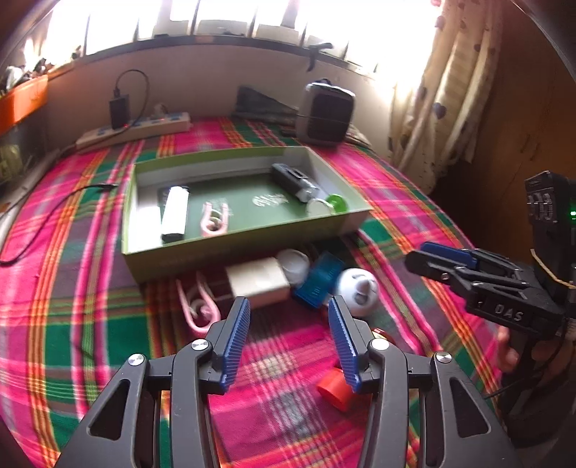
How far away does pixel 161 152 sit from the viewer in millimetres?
294

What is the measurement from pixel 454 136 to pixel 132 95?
1.047 metres

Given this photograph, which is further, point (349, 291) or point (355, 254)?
point (355, 254)

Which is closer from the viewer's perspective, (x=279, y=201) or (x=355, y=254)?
(x=355, y=254)

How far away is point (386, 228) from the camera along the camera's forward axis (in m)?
0.270

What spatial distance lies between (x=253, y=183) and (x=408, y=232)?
220 mm

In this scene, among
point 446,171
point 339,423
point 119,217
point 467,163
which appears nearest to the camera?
point 339,423

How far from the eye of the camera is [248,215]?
22.7 cm

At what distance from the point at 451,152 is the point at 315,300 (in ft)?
3.066

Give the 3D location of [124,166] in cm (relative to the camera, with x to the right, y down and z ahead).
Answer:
(-24.6, -11.8, 25.3)

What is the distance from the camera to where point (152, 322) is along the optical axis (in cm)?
13.2

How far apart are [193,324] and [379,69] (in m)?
0.806

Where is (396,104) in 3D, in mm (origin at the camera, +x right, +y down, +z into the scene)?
(319, -409, 495)

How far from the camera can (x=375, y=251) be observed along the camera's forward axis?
23.4 centimetres

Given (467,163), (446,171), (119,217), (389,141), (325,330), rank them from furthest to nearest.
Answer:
1. (446,171)
2. (467,163)
3. (389,141)
4. (119,217)
5. (325,330)

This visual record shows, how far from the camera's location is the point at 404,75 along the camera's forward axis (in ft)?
1.451

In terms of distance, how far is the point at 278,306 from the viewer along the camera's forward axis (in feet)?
0.547

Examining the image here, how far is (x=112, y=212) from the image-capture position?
190 millimetres

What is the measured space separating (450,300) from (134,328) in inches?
12.41

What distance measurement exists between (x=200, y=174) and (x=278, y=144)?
7.40 inches

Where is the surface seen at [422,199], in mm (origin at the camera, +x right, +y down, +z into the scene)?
(267, -89, 375)

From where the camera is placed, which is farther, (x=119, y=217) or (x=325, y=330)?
(x=119, y=217)

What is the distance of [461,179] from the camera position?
73.9 cm
